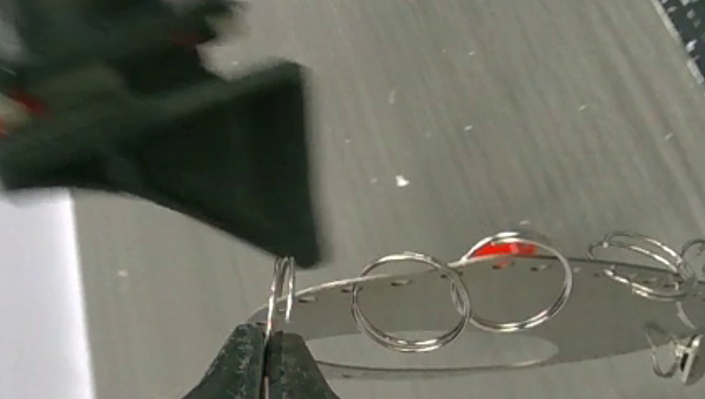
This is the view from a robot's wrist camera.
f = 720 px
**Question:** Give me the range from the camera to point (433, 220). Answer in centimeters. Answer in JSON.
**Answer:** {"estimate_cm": 49.1}

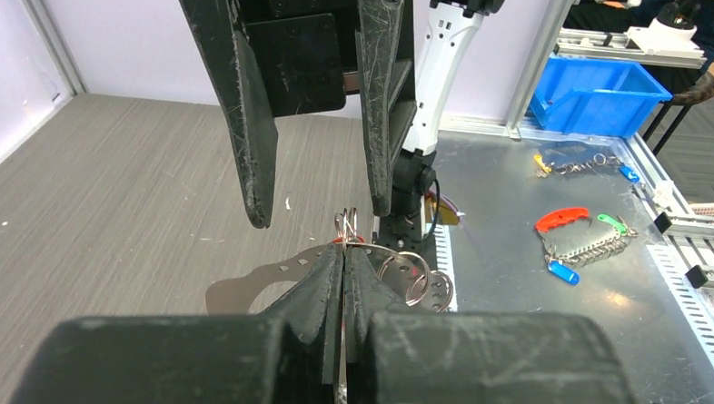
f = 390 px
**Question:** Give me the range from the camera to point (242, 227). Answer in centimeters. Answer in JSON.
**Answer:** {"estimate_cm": 64.6}

